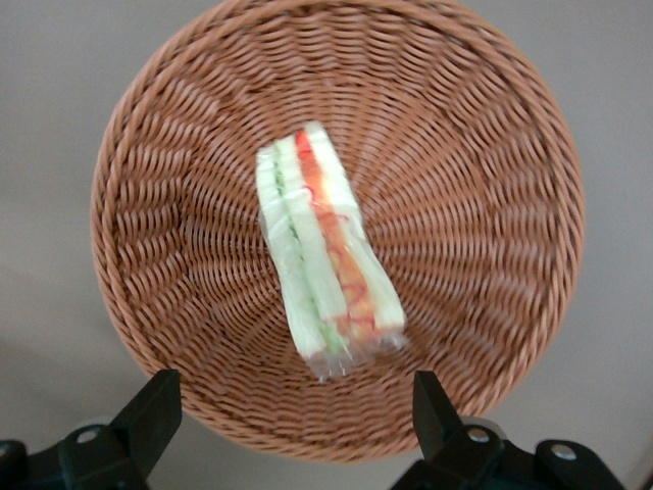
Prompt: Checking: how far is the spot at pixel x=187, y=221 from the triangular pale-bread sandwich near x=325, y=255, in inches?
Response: Around 5.7 inches.

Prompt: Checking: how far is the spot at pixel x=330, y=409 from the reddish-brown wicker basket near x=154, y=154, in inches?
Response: Around 8.2 inches.

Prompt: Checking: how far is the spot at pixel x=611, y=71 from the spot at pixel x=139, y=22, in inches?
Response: Around 12.5 inches.

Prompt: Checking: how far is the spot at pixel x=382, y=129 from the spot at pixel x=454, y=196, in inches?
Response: Around 2.6 inches.

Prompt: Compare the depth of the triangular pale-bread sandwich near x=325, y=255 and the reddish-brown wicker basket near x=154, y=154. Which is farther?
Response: The reddish-brown wicker basket.

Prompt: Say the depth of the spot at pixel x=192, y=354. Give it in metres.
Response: Around 0.273 metres.

